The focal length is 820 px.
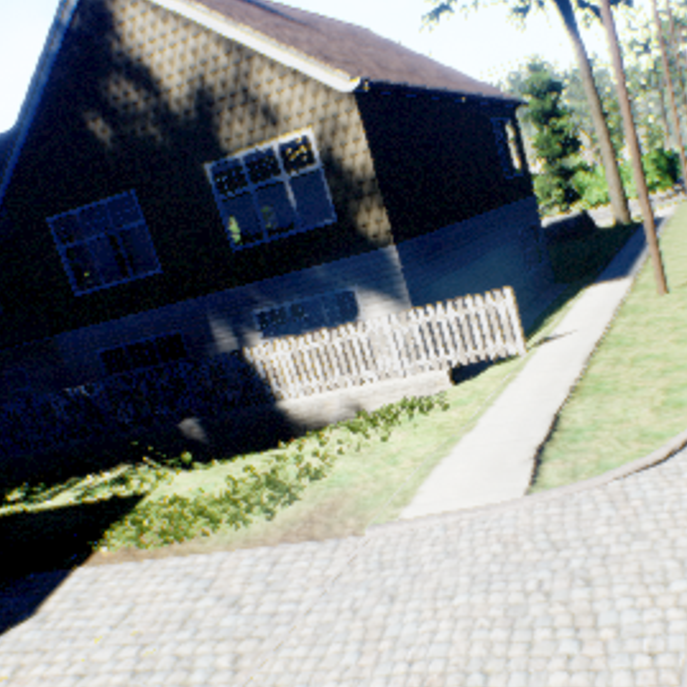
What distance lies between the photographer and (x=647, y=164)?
53.0 metres

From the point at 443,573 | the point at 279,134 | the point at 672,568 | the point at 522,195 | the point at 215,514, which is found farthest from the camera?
the point at 522,195

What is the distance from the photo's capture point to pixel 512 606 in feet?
19.5

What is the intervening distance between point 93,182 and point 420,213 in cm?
807

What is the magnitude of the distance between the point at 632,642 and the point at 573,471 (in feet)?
10.7

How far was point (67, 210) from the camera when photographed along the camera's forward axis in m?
21.6

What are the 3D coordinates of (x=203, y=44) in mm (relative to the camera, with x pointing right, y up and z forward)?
(-3001, 6514, 18981)

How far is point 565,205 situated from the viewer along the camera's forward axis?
5591 centimetres

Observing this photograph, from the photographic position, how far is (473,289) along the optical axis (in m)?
22.5

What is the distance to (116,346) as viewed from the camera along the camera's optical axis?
22.1m

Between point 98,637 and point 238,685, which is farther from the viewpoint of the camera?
point 98,637

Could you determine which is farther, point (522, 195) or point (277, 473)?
point (522, 195)

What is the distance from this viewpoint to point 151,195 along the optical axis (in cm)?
2049

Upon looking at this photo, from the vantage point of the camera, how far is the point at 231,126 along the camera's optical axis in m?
19.2

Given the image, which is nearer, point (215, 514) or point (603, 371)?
point (215, 514)

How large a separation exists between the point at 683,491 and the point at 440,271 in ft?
45.1

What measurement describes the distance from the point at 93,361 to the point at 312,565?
15838mm

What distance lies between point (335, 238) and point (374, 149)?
2.12 meters

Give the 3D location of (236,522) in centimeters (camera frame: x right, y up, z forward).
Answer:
(-129, -223, 1010)

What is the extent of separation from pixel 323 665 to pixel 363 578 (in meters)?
1.41

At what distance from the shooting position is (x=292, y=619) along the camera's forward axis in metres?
7.02

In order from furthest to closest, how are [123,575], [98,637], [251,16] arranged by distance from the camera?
[251,16], [123,575], [98,637]

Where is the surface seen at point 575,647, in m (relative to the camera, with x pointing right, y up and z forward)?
(1.55, -2.03, 5.17)
